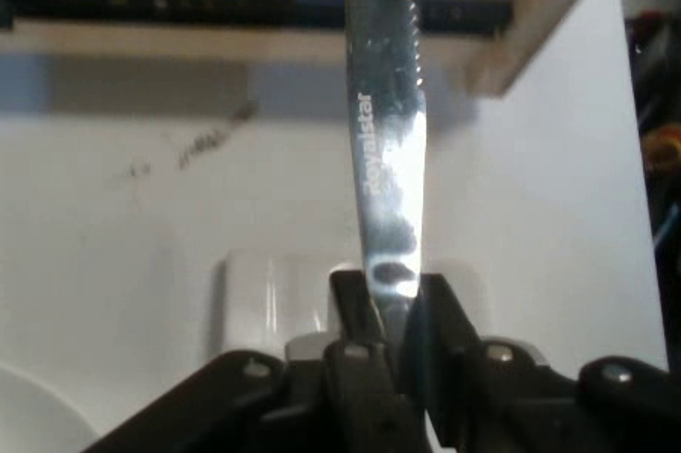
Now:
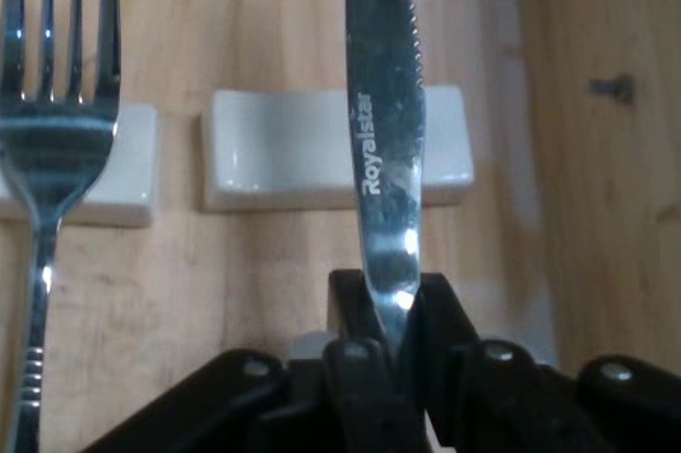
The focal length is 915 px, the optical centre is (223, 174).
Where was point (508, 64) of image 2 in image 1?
out of view
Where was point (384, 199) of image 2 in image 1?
moved
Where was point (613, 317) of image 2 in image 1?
out of view
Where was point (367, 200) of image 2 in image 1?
moved
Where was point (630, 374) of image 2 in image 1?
on the gripper
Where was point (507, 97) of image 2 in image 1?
out of view
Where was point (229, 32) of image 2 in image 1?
out of view
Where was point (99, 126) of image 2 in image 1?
out of view
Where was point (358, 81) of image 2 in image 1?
moved
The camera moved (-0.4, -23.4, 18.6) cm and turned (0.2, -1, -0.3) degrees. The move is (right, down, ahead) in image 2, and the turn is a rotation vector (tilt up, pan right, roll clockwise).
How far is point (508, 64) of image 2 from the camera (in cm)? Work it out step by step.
Same point in image 1: out of view, so can't triangulate
Depth: about 28.0 cm
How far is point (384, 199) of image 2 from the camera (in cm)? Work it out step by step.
Same point in image 1: it moved, so can't triangulate
Depth: about 17.5 cm
